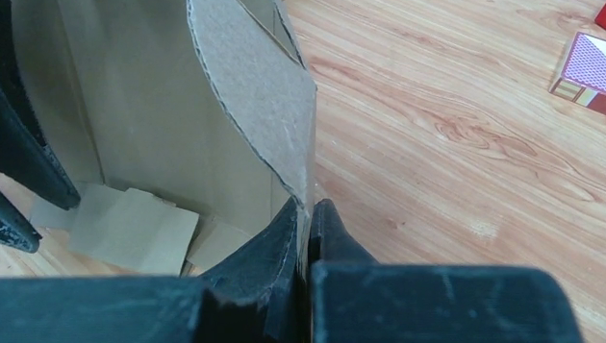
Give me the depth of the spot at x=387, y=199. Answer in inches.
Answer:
12.1in.
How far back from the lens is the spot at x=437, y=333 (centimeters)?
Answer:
3.1cm.
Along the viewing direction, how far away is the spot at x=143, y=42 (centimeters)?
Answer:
22.8cm.
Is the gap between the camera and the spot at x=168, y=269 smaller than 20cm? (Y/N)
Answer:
N.
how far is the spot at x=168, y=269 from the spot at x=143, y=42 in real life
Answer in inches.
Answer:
5.9in.
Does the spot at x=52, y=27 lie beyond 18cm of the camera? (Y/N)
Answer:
Y.
